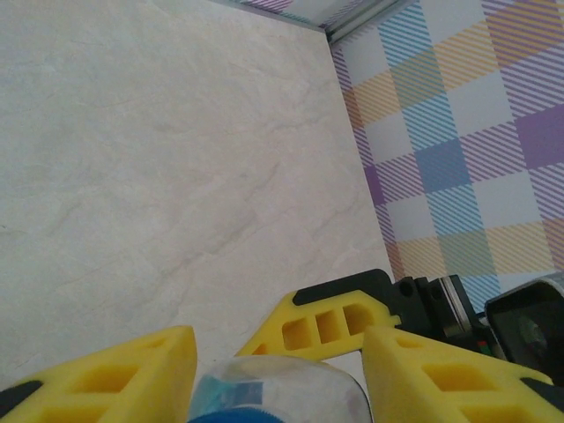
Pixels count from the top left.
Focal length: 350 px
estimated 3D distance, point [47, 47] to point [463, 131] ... 63.4 cm
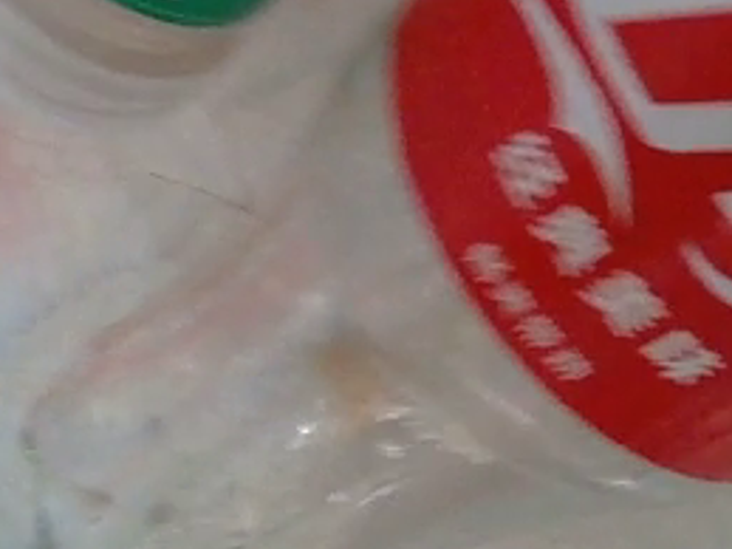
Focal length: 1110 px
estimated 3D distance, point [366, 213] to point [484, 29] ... 2.3 cm
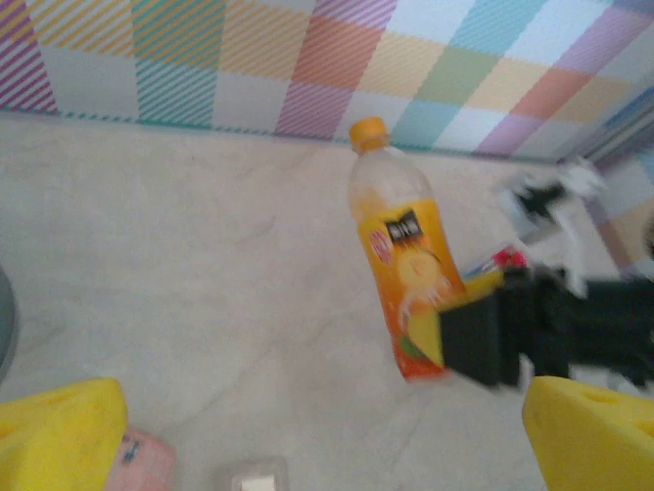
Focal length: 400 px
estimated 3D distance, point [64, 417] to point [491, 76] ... 60.5 cm
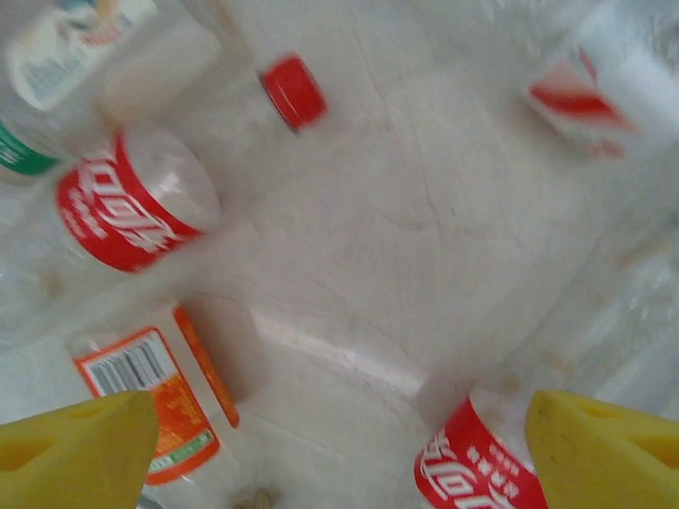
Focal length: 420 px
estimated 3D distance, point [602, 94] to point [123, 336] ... 22.0 cm
